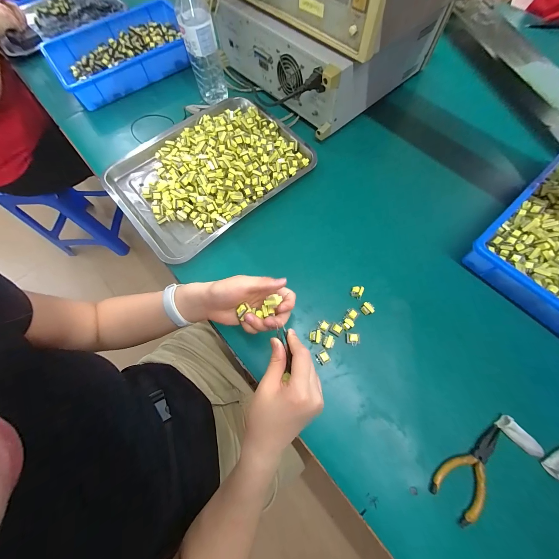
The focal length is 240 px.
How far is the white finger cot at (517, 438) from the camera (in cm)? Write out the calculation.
Edges: (499, 417), (541, 458)
Actual span ≈ 8.1 cm
Apparent span = √((541 - 499)² + (458 - 417)²) = 59 px
Depth = focal length × actual span / apparent span = 240 × 8.1 / 59 = 32.9 cm
